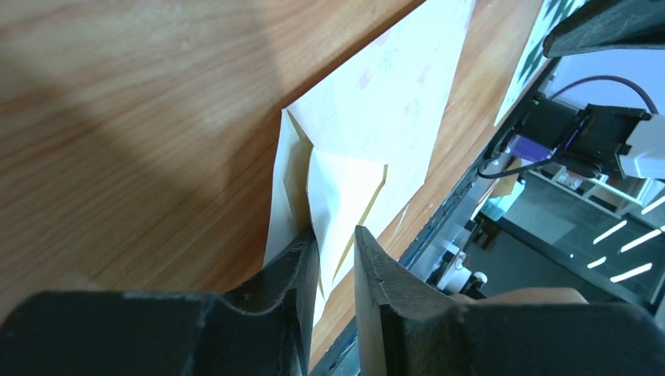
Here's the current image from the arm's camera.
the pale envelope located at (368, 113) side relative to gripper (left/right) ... Right.
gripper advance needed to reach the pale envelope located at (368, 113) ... 25 millimeters.
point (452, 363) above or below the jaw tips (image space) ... Below.
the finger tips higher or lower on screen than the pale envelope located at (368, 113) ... Lower.
